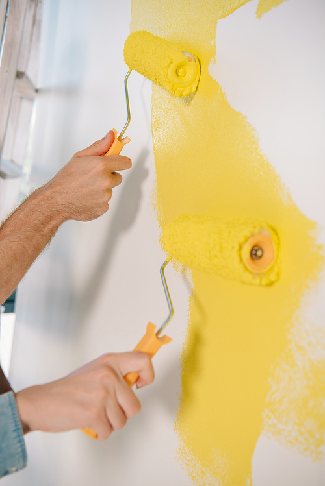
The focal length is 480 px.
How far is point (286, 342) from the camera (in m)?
0.59
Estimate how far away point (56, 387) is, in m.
0.60
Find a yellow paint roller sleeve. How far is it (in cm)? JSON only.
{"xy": [220, 247], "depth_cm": 56.5}
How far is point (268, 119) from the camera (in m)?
0.62
